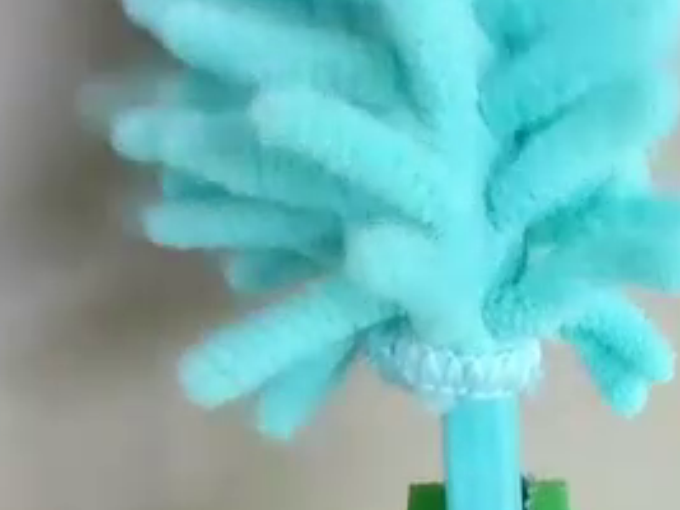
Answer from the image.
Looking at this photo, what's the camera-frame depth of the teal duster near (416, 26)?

0.098m

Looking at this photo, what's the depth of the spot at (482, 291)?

0.103m

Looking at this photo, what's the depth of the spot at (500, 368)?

0.107m

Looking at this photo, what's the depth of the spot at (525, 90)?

0.103m

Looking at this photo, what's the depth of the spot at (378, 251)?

0.099m

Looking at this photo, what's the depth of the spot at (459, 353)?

0.106m

